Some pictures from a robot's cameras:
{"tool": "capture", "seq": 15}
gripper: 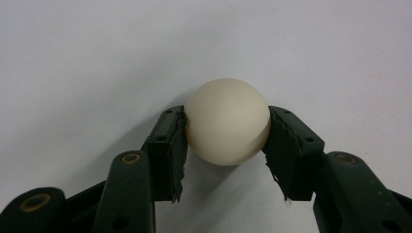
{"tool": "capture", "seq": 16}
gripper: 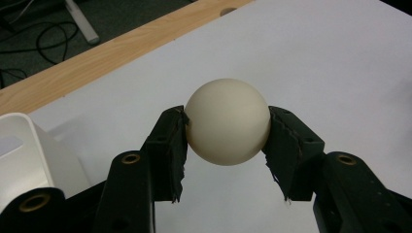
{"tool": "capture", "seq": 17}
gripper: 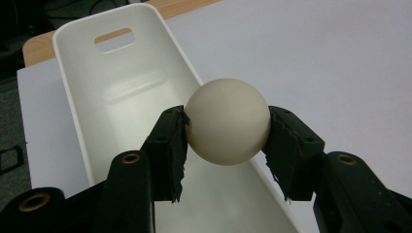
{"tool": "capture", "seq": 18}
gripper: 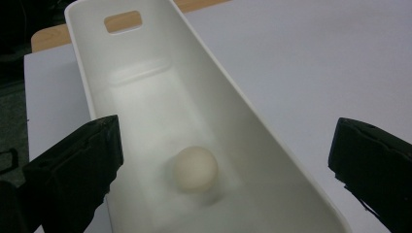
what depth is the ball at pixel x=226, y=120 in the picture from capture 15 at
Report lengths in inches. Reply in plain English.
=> 2.9 in, roughly.
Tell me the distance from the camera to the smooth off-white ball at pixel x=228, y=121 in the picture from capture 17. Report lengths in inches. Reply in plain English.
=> It's about 3.4 in away.
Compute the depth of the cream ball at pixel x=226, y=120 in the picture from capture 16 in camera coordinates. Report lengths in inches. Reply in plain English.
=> About 3.4 in from the camera.
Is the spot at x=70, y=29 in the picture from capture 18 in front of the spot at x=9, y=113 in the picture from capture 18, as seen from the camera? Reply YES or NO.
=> YES.
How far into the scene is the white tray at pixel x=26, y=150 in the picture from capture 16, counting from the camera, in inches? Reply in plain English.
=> 8.6 in or so.
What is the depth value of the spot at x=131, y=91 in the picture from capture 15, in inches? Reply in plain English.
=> Estimated at 4.9 in.
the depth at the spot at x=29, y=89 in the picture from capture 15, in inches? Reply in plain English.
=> 4.7 in from the camera.
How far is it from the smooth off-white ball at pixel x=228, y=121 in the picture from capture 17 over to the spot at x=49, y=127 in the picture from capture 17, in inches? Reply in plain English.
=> Close to 10.1 in.
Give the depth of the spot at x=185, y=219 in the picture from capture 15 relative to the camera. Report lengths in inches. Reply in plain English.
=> Around 4.4 in.
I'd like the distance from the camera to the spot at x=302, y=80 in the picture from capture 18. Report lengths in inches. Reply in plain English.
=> Its depth is about 11.0 in.
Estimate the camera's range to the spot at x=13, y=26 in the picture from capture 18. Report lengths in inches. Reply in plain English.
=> Roughly 45.8 in.
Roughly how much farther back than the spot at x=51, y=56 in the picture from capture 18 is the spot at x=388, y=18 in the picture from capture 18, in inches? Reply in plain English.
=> Something like 2.6 in.
